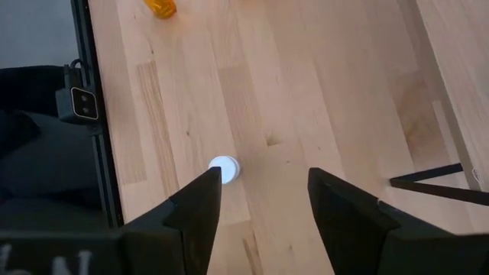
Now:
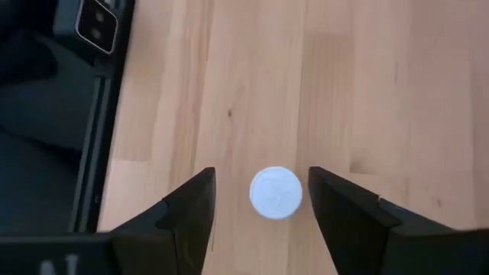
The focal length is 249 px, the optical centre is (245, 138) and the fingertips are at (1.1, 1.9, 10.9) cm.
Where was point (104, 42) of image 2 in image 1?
[91, 113]
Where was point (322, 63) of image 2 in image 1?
[233, 86]
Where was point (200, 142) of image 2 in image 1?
[175, 156]
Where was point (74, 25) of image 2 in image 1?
[72, 110]
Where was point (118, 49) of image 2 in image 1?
[100, 113]
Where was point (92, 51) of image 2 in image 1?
[85, 121]
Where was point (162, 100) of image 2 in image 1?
[142, 138]
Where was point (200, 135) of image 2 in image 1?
[174, 152]
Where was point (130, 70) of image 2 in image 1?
[113, 125]
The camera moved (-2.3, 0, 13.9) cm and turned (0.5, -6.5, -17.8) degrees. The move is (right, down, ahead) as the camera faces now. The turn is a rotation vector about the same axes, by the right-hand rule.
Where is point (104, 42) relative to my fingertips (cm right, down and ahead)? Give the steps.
Same point in image 1: (91, 113)
Lens distortion: small
Without the rotation = (91, 113) rotated by (-0.5, 6.5, 17.8) degrees = (141, 78)
Disparity in x = 141 − 104 = 37 px
Pixels from centre = 141 − 245 = -104 px
Depth = (focal length × move right − pixels from centre × move ahead) ÷ disparity = (249 × (-2.3) − (-104) × 13.9) ÷ 37 = (-572.7 − (-1445.6)) ÷ 37 = 872.9 ÷ 37 = 23.6 cm
Right of the camera ≈ -13.5 cm
Down from the camera ≈ -9.2 cm
Offset = (right, down, depth) − fingertips = (-13.5, -9.2, 23.6) − (1.1, 1.9, 10.9) = (-14.6, -11.1, 12.7) cm
Between the fingers? no
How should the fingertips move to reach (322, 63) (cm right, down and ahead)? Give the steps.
Same point in image 1: (233, 86)
Lens distortion: small
Without the rotation = (233, 86) rotated by (-0.5, 6.5, 17.8) degrees = (277, 91)
Disparity in x = 277 − 322 = -45 px
Pixels from centre = 277 − 245 = 32 px
Depth = (focal length × move right − pixels from centre × move ahead) ÷ disparity = (249 × (-2.3) − 32 × 13.9) ÷ (-45) = (-572.7 − 444.8) ÷ (-45) = -1017.5 ÷ (-45) = 22.6 cm
Right of the camera = (x − centre x) × depth ÷ focal length = (322 − 245) × 22.6 ÷ 249 = 7.0 cm
Down from the camera = (y − centre y) × depth ÷ focal length = (63 − 138) × 22.6 ÷ 249 = -6.8 cm
Offset = (right, down, depth) − fingertips = (7.0, -6.8, 22.6) − (1.1, 1.9, 10.9) = (5.9, -8.7, 11.7) cm
Between the fingers? no
